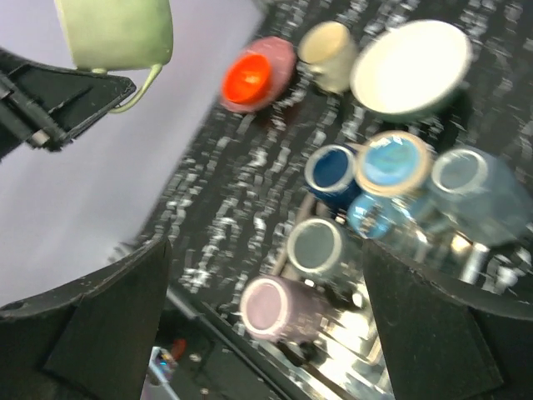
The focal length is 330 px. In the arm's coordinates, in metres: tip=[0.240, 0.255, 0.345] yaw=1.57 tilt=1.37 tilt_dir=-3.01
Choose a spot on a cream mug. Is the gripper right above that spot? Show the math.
Cream mug: at (112, 35)
Spot straight below the gripper: (413, 320)
Gap right in the image ≈ -0.131 m
Gap up in the image ≈ 0.201 m
Image right, in the arm's axes = (cos(yaw), sin(yaw)) = (cos(1.57), sin(1.57)) = (0.001, 1.000)
Image up, in the arm's axes = (-sin(yaw), cos(yaw)) = (-1.000, 0.001)
Move = gap right * image right + gap up * image up = -0.131 * (0.001, 1.000) + 0.201 * (-1.000, 0.001) = (-0.201, -0.131) m
New position = tip + move = (0.240, 0.255) + (-0.201, -0.131) = (0.039, 0.124) m
Distance to move = sqrt((-0.201)^2 + (-0.131)^2) = 0.240 m
Lined up (within 0.02 m)? 0.240 >= 0.02, so no
